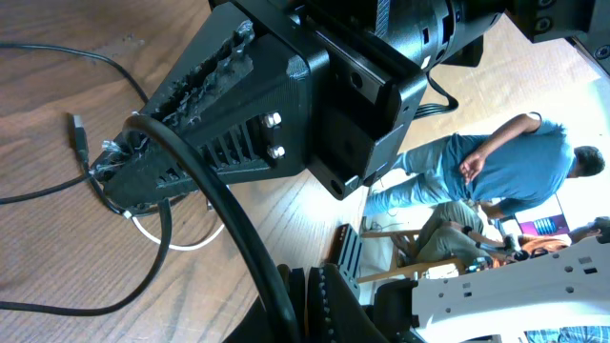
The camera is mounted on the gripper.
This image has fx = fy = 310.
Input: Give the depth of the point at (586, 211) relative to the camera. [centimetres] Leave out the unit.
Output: 256.8
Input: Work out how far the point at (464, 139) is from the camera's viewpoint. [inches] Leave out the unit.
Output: 66.5
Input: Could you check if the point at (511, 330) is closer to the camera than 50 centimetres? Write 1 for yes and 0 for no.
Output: 1
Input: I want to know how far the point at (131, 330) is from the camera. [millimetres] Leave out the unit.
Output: 266
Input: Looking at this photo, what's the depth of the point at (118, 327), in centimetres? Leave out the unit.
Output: 25.9
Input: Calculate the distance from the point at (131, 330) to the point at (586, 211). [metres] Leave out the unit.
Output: 3.401
